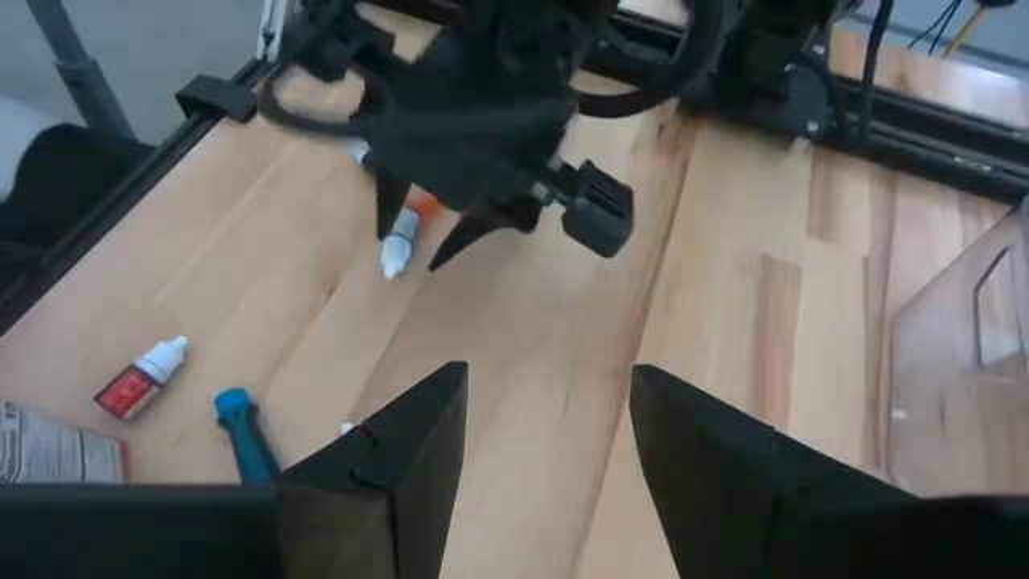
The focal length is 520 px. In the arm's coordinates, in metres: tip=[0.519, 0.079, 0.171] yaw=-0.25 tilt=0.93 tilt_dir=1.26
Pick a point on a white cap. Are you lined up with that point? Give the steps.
White cap: at (158, 362)
Spot straight below the gripper: (500, 522)
Gap right in the picture ≈ -0.180 m
Gap up in the picture ≈ 0.072 m
Picture right, in the arm's axes = (cos(yaw), sin(yaw)) = (cos(-0.25), sin(-0.25)) = (0.969, -0.247)
Picture up, in the arm's axes = (-sin(yaw), cos(yaw)) = (0.247, 0.969)
Move = gap right × picture right + gap up × picture up = -0.180 × (0.969, -0.247) + 0.072 × (0.247, 0.969) = (-0.157, 0.114) m
Goal = tip + move = (0.519, 0.079) + (-0.157, 0.114) = (0.362, 0.193) m
Distance to move = √((-0.157)² + 0.114²) = 0.194 m
Lined up (within 0.02 m)? 0.194 ≥ 0.02, so no
